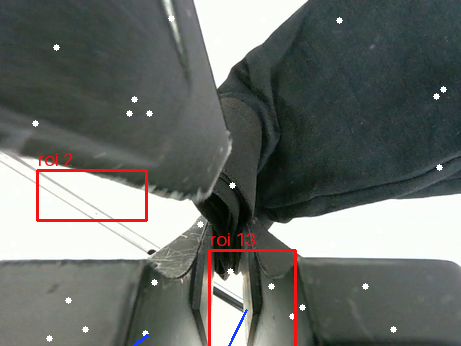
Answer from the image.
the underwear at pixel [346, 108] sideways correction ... 7.2 cm to the right
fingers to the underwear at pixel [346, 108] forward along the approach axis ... 5.3 cm
